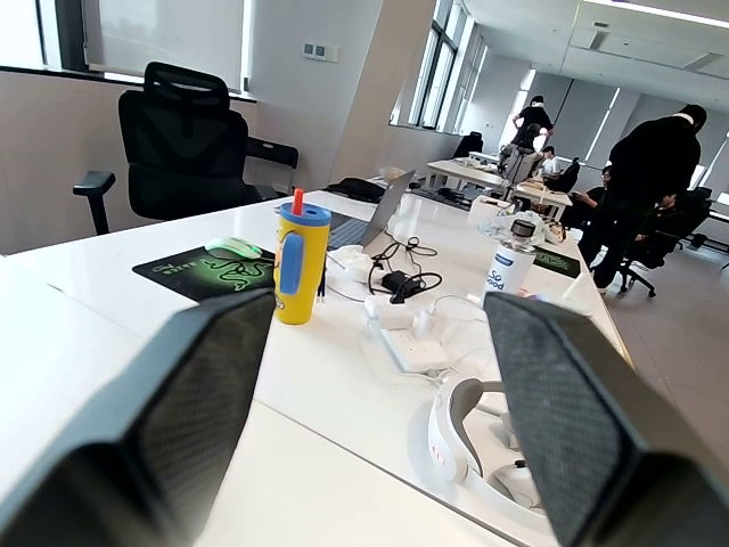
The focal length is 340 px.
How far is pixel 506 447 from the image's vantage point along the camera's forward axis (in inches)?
18.75

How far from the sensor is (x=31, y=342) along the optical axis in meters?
0.462

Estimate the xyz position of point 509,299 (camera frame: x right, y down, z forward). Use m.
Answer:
(0.035, 0.003, 0.089)

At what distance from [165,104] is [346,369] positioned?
62.28 inches

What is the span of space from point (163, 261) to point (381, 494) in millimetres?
631

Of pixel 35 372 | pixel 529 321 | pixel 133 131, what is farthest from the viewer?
pixel 133 131

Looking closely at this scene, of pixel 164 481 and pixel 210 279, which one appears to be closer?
pixel 164 481

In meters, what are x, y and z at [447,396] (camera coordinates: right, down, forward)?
(0.098, 0.139, 0.449)

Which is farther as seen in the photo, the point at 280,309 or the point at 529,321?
the point at 280,309

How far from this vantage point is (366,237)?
3.337 ft

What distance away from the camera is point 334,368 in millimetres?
552

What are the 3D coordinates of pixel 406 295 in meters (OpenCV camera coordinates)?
(0.081, 0.015, 0.809)

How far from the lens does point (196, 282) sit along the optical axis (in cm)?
68.8

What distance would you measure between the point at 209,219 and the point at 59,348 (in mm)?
592

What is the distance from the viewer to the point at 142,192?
1455 millimetres

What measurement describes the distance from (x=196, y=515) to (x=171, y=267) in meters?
0.757

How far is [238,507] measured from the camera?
0.343 metres

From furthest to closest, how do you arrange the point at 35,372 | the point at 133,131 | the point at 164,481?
the point at 133,131
the point at 35,372
the point at 164,481

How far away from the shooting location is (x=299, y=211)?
0.544m

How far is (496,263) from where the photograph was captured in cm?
81.1

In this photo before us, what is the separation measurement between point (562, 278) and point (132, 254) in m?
1.254

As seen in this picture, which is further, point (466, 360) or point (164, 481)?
point (466, 360)

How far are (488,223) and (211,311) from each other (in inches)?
65.12
